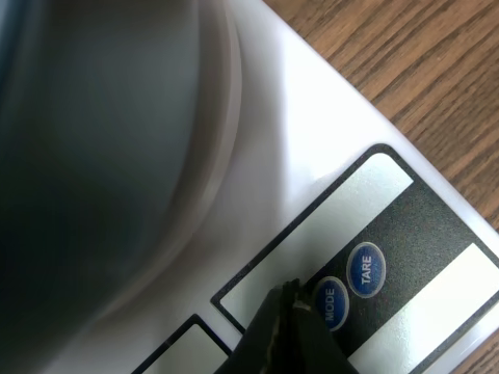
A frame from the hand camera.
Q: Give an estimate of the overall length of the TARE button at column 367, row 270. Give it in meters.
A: 0.016
